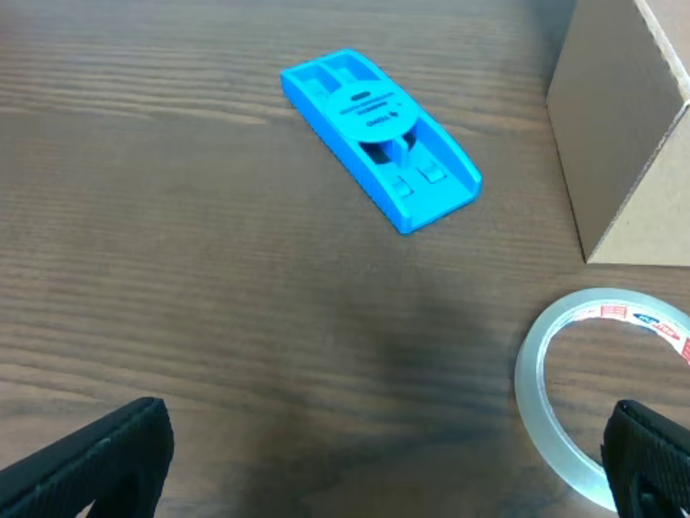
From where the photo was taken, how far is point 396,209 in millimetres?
238

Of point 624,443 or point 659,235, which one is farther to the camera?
point 659,235

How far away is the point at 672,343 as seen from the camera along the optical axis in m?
0.199

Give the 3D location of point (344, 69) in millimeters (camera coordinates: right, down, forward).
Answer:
(0, -120, 297)

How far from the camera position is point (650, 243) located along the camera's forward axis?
21.1 centimetres

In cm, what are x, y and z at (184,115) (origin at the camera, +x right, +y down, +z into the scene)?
(-10.3, -9.3, 31.1)

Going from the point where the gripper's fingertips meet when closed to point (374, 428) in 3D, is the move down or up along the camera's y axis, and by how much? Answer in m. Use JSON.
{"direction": "down", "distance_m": 0.035}

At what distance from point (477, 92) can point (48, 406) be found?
0.971ft

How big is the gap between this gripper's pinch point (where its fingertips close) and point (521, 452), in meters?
0.115

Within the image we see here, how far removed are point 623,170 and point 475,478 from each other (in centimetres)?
14.1

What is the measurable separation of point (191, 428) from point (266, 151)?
163 millimetres

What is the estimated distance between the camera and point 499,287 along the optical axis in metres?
0.224

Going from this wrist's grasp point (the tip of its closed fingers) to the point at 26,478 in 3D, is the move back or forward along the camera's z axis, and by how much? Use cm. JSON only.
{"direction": "back", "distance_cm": 2.9}

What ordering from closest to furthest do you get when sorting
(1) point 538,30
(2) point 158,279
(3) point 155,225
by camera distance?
1. (2) point 158,279
2. (3) point 155,225
3. (1) point 538,30

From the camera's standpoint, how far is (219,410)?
0.200m

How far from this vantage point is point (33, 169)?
0.290m

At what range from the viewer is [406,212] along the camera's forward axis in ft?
0.774

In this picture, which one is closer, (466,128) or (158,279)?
(158,279)

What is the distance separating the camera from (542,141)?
28.0 centimetres

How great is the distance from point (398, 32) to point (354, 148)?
160 mm

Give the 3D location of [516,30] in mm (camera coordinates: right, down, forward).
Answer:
(133, -177, 350)

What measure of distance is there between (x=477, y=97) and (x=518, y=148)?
0.054 m

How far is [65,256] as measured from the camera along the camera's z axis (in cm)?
25.1

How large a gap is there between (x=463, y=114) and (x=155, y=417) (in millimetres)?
264

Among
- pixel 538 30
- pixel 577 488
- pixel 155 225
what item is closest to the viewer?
pixel 577 488

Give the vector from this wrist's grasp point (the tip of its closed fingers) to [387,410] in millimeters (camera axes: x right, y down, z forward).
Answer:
(11, 30, 100)
